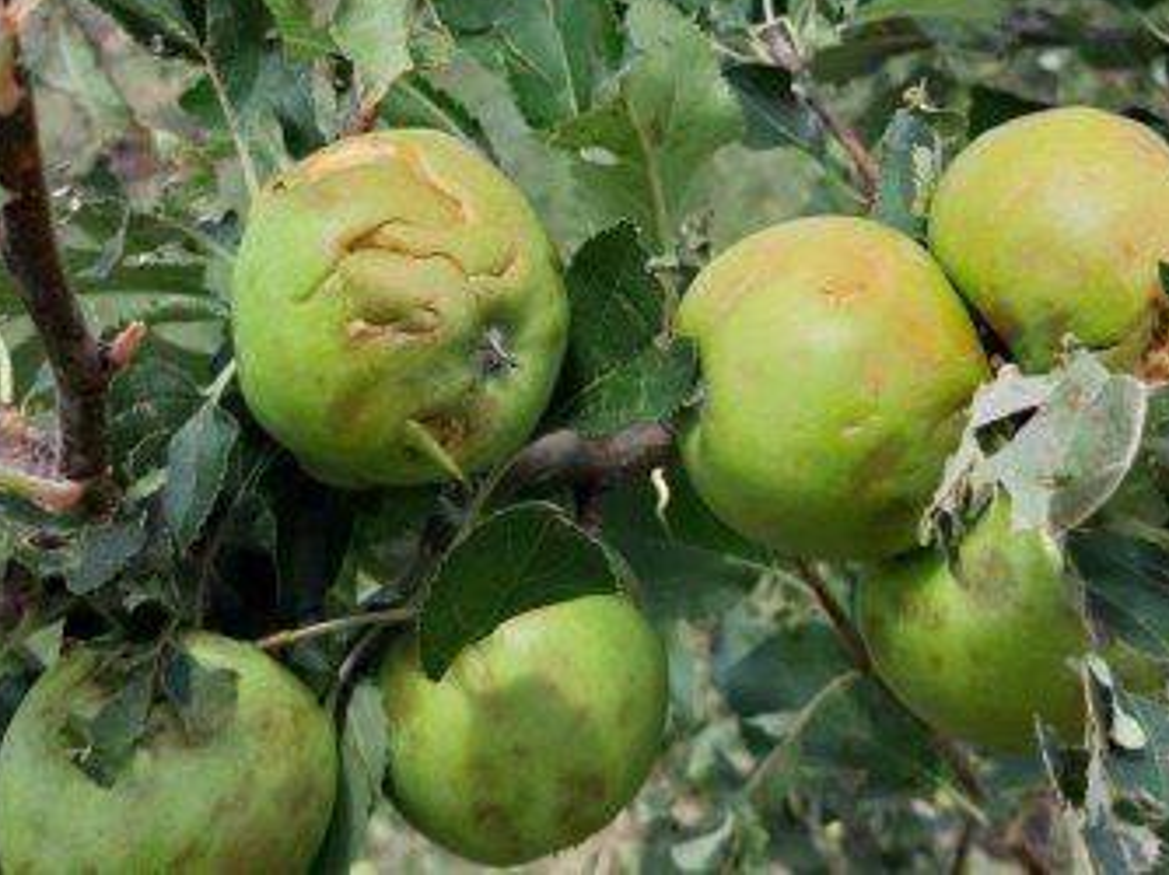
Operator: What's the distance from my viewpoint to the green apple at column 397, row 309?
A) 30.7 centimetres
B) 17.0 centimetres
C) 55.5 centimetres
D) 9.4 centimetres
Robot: C) 55.5 centimetres
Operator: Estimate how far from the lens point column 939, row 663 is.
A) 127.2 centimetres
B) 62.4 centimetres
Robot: B) 62.4 centimetres
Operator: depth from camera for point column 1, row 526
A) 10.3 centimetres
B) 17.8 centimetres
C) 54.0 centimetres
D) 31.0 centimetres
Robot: C) 54.0 centimetres
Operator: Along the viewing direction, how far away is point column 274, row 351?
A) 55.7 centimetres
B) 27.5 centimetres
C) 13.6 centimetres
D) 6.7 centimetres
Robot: A) 55.7 centimetres
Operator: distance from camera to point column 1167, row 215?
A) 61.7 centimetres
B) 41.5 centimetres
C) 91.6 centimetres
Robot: A) 61.7 centimetres
